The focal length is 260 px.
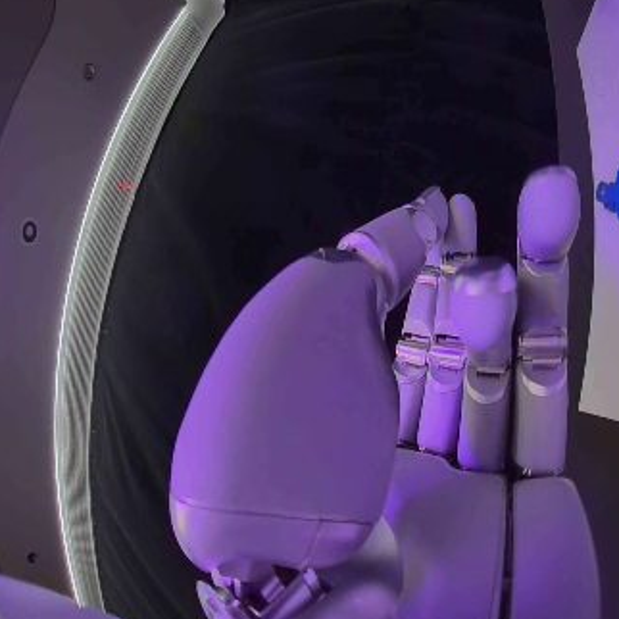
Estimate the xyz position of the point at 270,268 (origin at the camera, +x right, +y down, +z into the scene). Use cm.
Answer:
(-11.3, -9.3, 75.0)

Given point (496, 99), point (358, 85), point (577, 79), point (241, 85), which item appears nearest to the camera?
point (577, 79)

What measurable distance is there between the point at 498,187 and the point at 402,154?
261mm

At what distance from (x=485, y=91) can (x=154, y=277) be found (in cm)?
130.5

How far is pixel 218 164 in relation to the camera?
951 millimetres

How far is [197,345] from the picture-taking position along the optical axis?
848 millimetres

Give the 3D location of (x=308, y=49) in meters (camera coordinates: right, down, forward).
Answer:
(-0.046, -0.818, 0.850)

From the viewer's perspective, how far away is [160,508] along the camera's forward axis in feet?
2.798

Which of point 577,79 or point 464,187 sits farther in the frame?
point 464,187

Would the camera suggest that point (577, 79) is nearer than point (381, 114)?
Yes

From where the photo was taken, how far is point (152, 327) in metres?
0.987

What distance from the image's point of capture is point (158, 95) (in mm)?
1223

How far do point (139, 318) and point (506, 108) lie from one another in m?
1.465

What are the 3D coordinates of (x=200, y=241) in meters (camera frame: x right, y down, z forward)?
(-0.399, -0.191, 0.918)

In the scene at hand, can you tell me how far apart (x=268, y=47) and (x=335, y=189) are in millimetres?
788

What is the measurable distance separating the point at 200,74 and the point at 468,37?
52.93 inches

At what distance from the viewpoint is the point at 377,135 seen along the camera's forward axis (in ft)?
2.167

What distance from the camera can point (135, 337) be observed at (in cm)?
104.5

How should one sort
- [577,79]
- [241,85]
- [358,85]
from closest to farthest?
[577,79] → [358,85] → [241,85]

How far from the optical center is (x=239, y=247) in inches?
32.34

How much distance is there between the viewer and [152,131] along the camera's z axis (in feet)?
4.099

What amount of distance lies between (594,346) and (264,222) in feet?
2.615

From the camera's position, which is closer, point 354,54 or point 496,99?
point 496,99
